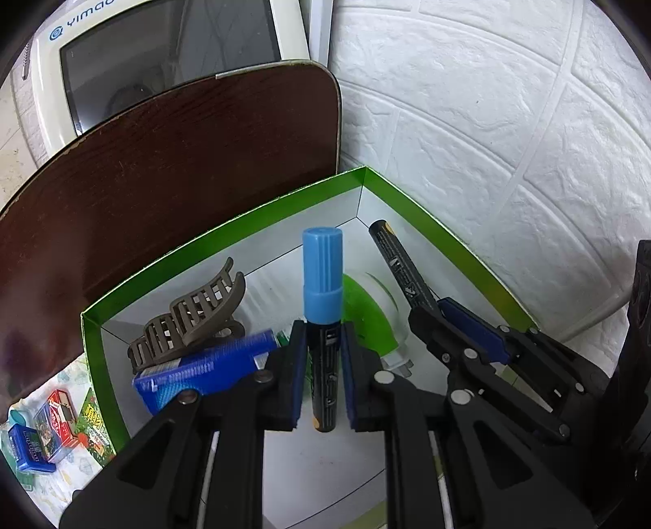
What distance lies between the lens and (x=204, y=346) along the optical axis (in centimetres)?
15.5

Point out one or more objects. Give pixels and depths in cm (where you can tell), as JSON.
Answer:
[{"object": "white-framed screen", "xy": [162, 53]}, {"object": "dark wooden board", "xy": [170, 179], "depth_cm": 11.9}, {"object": "blue cap", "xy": [322, 277], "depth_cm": 9.7}, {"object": "green-rimmed white box", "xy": [227, 236], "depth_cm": 16.8}, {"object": "blue carton", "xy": [203, 370], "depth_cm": 13.9}, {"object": "white textured wall", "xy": [508, 122], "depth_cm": 9.2}]

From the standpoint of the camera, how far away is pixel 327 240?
0.304 feet

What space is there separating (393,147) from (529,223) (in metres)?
0.115

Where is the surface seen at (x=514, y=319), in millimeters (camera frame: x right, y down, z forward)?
(139, 40, 143)

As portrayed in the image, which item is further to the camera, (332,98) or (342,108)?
(342,108)

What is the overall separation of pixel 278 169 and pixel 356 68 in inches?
4.19

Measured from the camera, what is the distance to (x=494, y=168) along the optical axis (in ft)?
0.382

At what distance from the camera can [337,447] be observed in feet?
0.457

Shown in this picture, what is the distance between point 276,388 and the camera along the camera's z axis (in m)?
0.075

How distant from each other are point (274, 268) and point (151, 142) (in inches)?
5.76

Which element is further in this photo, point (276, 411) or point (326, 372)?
point (326, 372)

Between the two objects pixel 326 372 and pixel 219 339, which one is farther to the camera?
pixel 219 339

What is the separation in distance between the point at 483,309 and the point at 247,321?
189mm

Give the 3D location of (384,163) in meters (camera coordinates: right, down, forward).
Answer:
(0.048, -0.085, 0.191)

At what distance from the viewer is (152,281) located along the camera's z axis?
0.474ft

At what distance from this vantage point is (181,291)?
0.168 metres

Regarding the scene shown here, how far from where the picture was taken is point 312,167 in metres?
0.185
